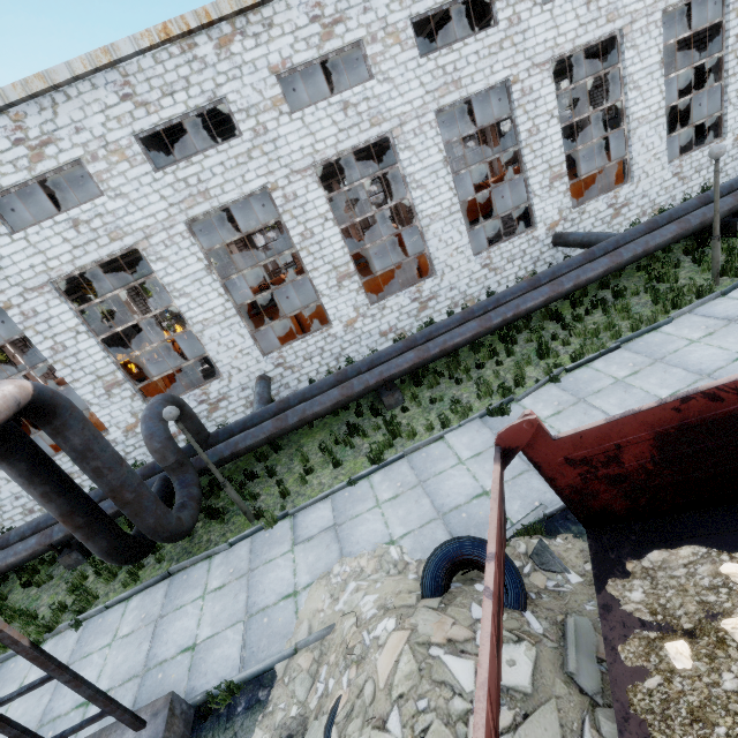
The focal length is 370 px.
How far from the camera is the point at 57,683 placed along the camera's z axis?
23.3ft

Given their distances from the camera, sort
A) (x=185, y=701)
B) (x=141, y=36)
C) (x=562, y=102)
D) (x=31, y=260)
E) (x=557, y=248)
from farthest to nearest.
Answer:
(x=562, y=102) → (x=557, y=248) → (x=31, y=260) → (x=141, y=36) → (x=185, y=701)

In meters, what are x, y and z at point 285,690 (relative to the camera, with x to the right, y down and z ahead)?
(-1.22, 4.68, 5.38)

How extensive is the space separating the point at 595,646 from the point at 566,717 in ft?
2.92

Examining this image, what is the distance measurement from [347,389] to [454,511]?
178 inches

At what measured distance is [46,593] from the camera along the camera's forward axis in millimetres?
9680

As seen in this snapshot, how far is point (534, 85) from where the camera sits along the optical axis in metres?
12.8

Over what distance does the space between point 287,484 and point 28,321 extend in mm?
9980

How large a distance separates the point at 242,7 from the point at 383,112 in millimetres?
4621

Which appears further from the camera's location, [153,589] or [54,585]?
[54,585]

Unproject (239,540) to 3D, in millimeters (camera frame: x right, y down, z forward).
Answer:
(-2983, 3937, 8484)

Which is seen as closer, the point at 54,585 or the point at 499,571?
the point at 499,571

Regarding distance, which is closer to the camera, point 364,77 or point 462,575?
point 462,575

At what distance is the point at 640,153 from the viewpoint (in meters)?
14.6

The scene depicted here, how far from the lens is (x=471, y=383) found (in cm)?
1038

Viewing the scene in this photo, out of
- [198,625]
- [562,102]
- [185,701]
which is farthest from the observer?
[562,102]

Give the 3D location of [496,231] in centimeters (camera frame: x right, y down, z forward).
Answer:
(802, -868, 2323)

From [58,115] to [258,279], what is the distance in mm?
19937

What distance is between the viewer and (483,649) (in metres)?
2.47

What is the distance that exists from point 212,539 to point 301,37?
46.3 feet

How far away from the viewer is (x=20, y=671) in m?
7.73

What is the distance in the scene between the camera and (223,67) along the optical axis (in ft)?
34.9

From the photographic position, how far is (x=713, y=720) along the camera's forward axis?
2.60 m
